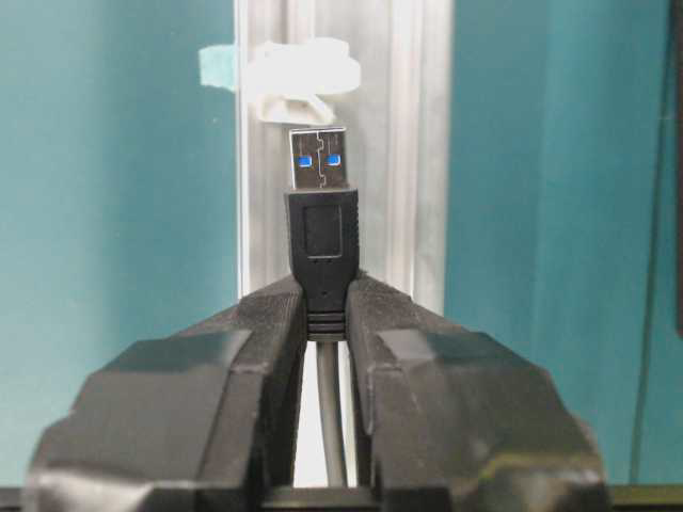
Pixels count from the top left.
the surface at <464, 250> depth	23cm
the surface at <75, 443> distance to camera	8cm
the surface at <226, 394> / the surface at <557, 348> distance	18cm
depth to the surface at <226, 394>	9cm
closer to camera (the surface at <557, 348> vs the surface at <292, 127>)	the surface at <292, 127>
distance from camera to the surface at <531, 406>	8cm
